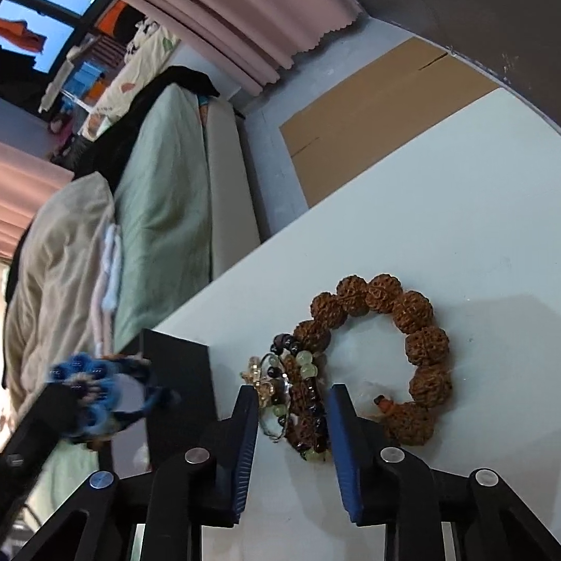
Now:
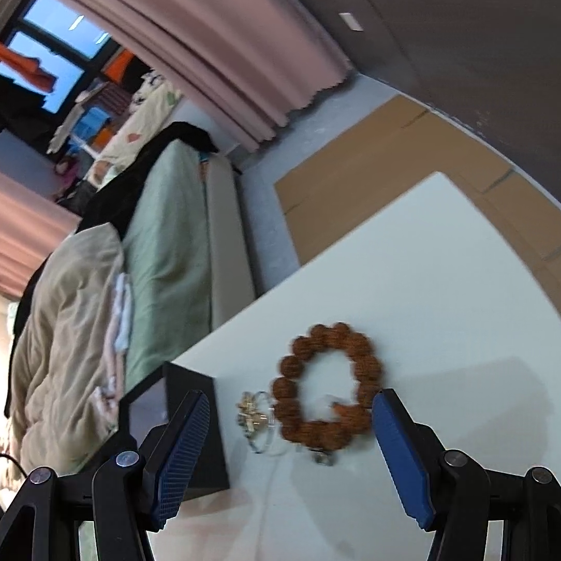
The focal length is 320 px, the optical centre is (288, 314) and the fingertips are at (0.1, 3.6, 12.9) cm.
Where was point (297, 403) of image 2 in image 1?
[321, 387]
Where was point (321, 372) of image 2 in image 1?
[357, 344]
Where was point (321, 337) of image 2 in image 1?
[354, 295]
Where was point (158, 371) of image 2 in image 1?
[138, 337]
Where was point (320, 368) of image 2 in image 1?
[355, 338]
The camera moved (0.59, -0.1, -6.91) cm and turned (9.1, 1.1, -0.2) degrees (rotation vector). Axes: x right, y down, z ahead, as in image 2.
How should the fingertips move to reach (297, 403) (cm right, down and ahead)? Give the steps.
Same point in image 1: (321, 387)
Lens distortion: small
Without the rotation = (321, 387) rotated by (-9.1, -1.1, 0.2) degrees = (316, 443)
Parallax in y = 443 - 403 = 40 px
Pixels from centre = 443 - 314 = 129 px
Depth = (focal length × move down - pixels from centre × move ahead) / parallax = (320 × (-0.1) - 129 × (-6.91)) / 40 = (-32 - (-891.39)) / 40 = 859.39 / 40 = 21.5 cm
Right of the camera ≈ 0.7 cm
Down from the camera ≈ 6.2 cm
Offset = (right, down, depth) - fingertips = (0.7, 6.2, 21.5) - (0.1, 3.6, 12.9) = (0.6, 2.6, 8.6) cm
Would closing now pinch that exact spot? no
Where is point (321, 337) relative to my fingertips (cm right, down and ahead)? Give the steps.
Same point in image 1: (354, 295)
Lens distortion: small
Without the rotation = (354, 295) rotated by (-9.1, -1.1, 0.2) degrees = (348, 346)
Parallax in x = 348 - 321 = 27 px
Pixels from centre = 348 - 288 = 60 px
Depth = (focal length × move right - pixels from centre × move ahead) / parallax = (320 × 0.59 - 60 × (-6.91)) / 27 = (188.8 - (-414.6)) / 27 = 603.4 / 27 = 22.3 cm
Right of the camera = (x - centre x) × depth / focal length = (321 - 288) × 22.3 / 320 = 2.3 cm
Down from the camera = (y - centre y) × depth / focal length = (337 - 314) × 22.3 / 320 = 1.6 cm
Offset = (right, down, depth) - fingertips = (2.3, 1.6, 22.3) - (0.1, 3.6, 12.9) = (2.2, -2.0, 9.4) cm
Would closing now pinch that exact spot? no
